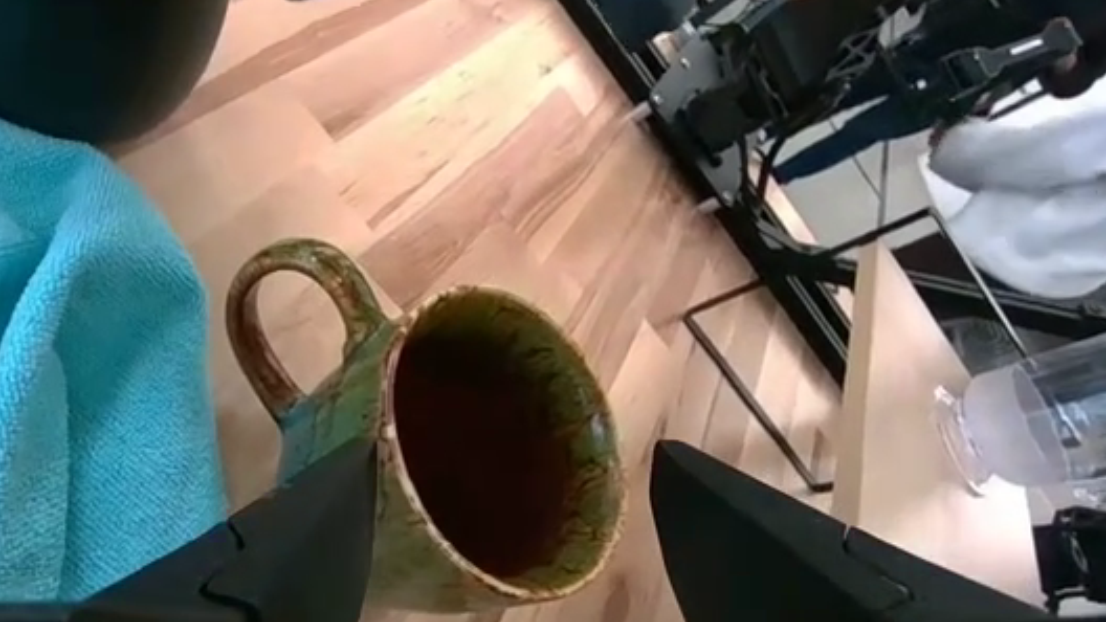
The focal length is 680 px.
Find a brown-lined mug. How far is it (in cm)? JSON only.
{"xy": [463, 382], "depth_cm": 26.6}
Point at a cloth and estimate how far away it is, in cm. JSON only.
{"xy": [7, 453], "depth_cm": 18.6}
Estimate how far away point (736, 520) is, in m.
0.079
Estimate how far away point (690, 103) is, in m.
0.619
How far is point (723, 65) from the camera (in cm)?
69.4
